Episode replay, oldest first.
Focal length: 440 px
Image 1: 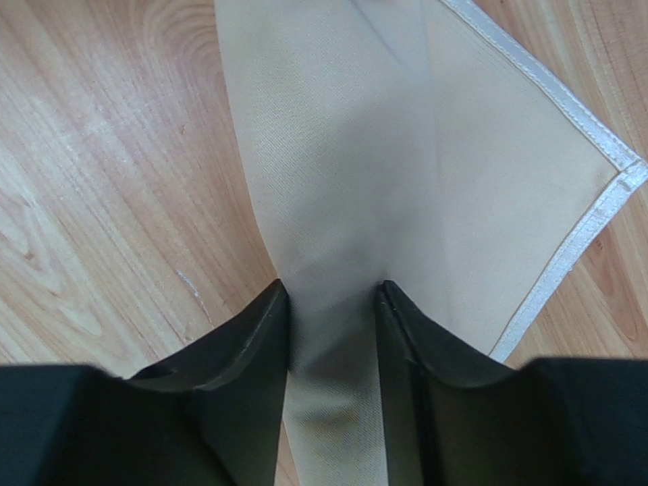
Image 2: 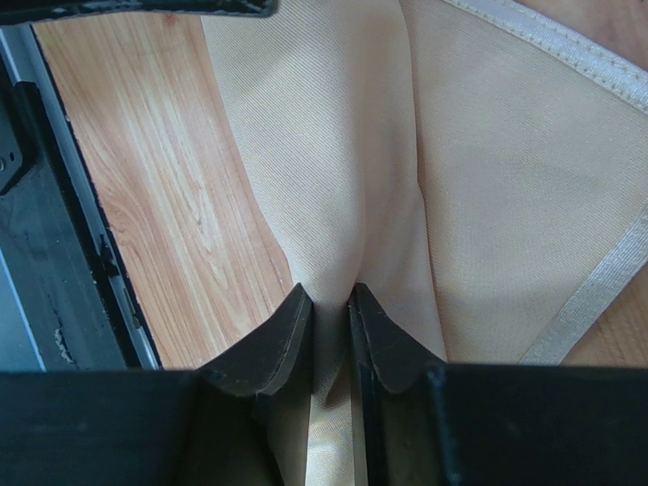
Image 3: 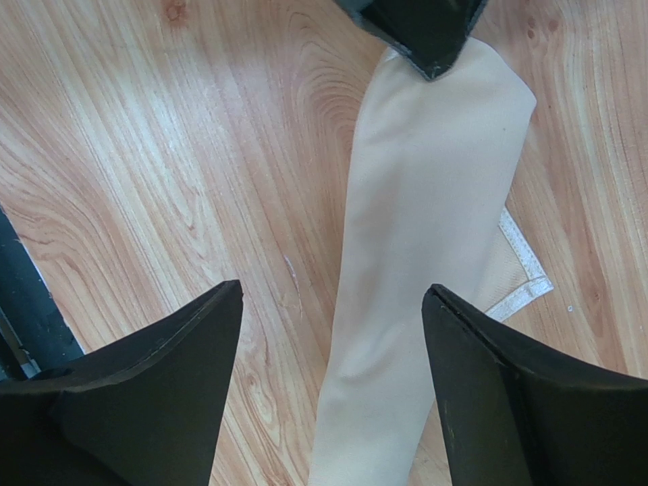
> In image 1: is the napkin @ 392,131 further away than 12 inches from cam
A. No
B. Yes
A.
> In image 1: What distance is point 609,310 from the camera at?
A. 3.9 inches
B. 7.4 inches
B.
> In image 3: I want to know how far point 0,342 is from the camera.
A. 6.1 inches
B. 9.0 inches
B.
